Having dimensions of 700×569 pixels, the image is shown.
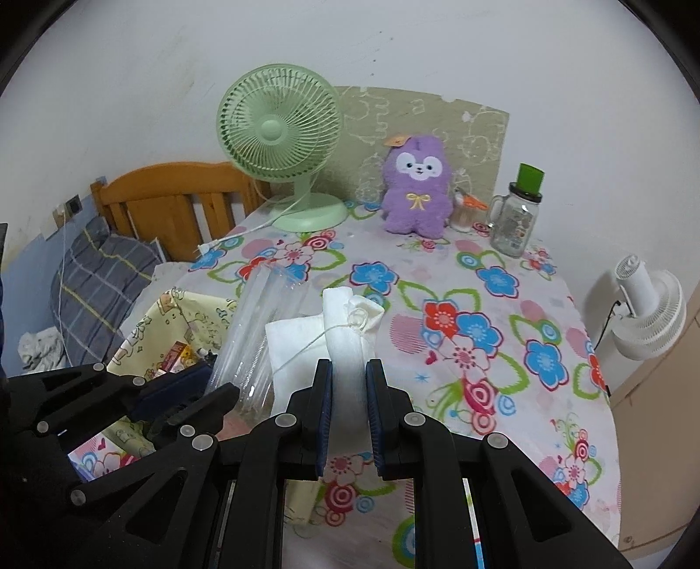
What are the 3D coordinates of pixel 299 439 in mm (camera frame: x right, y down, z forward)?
(-15, 43, 75)

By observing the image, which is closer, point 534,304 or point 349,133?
point 534,304

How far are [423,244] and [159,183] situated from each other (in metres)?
0.833

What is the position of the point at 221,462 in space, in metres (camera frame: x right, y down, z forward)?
(-0.037, 0.047, 0.062)

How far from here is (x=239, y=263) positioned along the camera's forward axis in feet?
1.443

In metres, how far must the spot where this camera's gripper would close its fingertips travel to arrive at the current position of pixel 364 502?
0.153

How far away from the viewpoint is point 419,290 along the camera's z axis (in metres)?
0.394

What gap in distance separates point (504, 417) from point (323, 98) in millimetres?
492

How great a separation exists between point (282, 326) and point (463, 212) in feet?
1.637

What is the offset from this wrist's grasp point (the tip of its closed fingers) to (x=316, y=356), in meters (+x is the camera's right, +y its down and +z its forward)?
(-0.017, -0.007, 0.010)

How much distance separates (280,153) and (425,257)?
30.4cm

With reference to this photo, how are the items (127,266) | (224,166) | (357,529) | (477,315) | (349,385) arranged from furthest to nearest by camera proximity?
1. (127,266)
2. (224,166)
3. (477,315)
4. (357,529)
5. (349,385)

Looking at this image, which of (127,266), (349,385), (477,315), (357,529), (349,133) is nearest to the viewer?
(349,385)

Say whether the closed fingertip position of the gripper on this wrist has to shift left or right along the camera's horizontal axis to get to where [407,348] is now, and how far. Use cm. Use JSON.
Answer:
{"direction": "right", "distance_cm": 7.1}

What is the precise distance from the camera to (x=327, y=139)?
1.243 ft

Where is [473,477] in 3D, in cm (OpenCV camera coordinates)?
(3.8, 5.4, 6.3)

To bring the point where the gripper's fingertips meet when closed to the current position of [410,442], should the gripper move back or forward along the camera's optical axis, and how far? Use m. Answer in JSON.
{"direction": "back", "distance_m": 0.056}

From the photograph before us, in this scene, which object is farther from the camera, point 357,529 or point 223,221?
point 223,221

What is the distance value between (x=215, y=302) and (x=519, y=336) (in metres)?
0.383

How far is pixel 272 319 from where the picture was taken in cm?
16.4

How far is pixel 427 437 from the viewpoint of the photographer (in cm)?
7.0

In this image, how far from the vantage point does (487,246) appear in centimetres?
50.1

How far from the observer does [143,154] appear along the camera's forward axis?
628mm

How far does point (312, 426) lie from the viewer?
0.249ft

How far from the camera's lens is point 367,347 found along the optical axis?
0.135m

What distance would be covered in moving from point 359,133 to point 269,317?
538 millimetres
